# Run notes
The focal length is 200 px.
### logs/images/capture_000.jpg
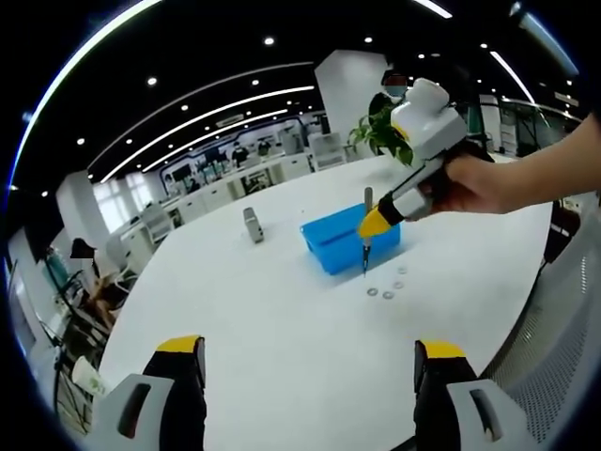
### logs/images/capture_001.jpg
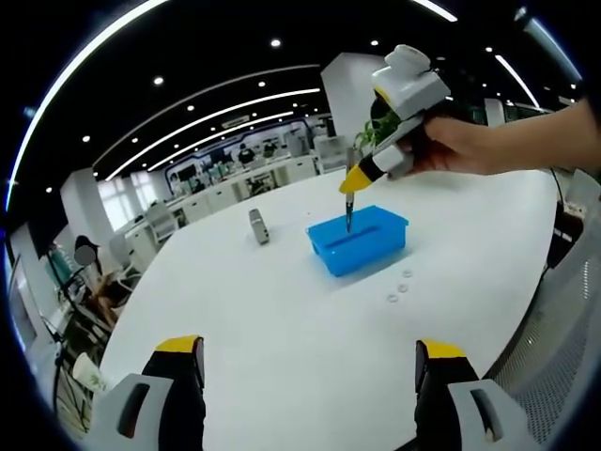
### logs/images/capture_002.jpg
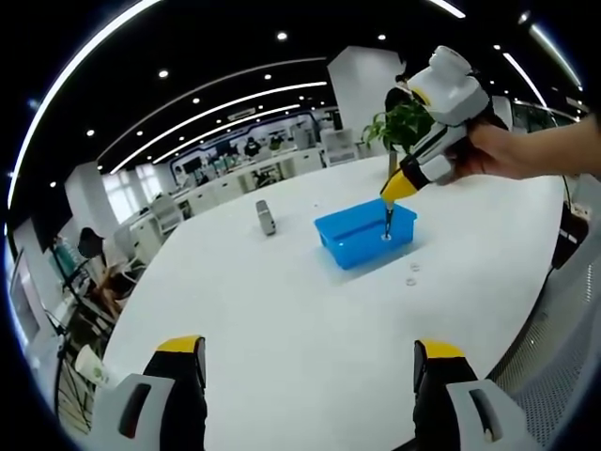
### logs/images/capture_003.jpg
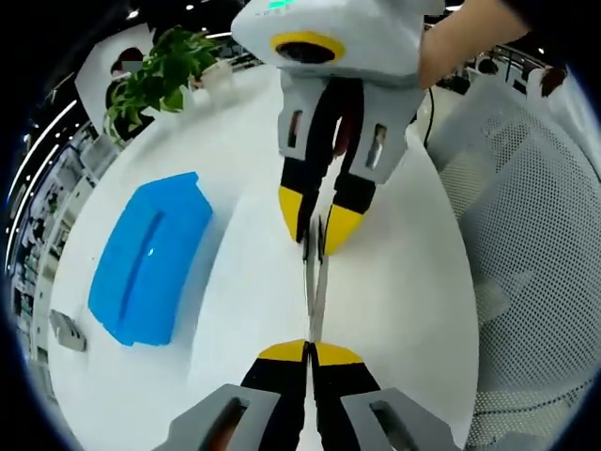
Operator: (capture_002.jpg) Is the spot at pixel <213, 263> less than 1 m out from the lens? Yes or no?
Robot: Yes.
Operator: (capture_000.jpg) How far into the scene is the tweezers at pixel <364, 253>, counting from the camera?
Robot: 0.257 m.
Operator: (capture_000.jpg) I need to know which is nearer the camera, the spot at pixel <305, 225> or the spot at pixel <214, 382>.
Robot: The spot at pixel <214, 382>.
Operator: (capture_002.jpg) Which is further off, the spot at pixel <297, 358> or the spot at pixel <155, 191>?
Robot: The spot at pixel <155, 191>.
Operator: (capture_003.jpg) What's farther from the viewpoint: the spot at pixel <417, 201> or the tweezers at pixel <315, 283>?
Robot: The spot at pixel <417, 201>.
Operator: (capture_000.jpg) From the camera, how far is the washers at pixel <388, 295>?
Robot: 0.260 m.
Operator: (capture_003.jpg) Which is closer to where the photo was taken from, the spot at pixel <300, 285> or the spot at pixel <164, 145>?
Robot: The spot at pixel <300, 285>.
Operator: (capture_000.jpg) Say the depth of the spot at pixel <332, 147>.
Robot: 2.745 m.
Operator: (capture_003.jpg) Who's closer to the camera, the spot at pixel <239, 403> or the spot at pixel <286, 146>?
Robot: The spot at pixel <239, 403>.
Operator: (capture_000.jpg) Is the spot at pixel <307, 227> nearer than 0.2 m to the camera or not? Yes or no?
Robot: No.
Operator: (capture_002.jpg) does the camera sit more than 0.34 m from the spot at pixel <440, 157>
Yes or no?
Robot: No.
